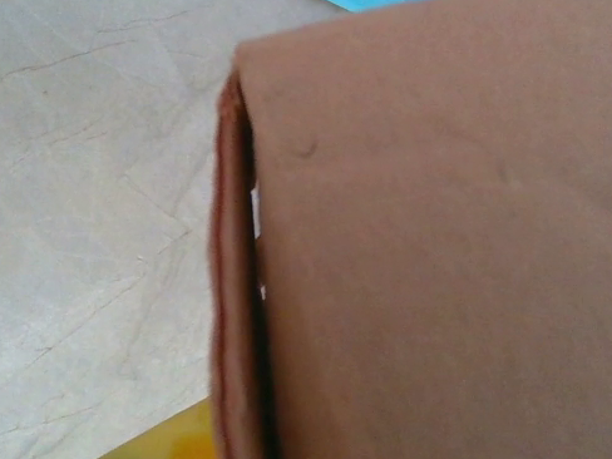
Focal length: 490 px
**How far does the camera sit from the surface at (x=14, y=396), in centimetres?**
22.3

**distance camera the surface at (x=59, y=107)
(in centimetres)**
21.0

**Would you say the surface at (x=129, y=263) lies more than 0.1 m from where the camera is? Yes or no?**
yes

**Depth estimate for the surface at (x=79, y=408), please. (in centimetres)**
25.4

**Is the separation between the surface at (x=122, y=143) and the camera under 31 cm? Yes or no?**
yes

